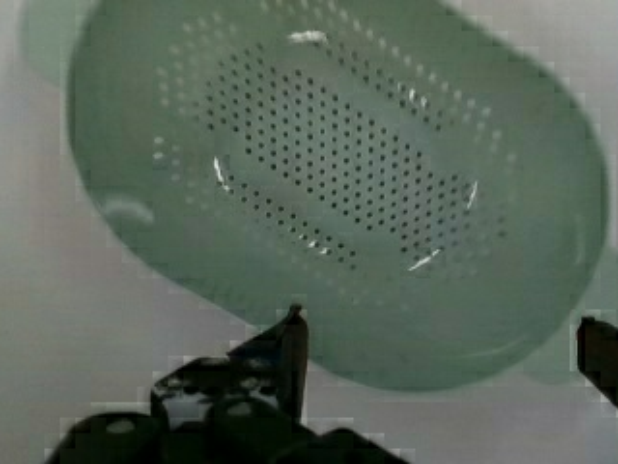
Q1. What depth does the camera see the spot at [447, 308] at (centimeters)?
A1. Roughly 30.3 centimeters from the viewpoint.

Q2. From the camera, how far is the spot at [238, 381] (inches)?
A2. Its depth is about 4.7 inches.

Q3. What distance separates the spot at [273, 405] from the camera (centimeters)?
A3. The camera is 10.8 centimeters from the spot at [273, 405].

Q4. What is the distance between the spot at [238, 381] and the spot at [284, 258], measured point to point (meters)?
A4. Close to 0.177 meters.

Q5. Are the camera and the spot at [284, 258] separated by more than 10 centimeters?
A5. Yes.

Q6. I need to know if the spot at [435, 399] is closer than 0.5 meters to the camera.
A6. Yes.

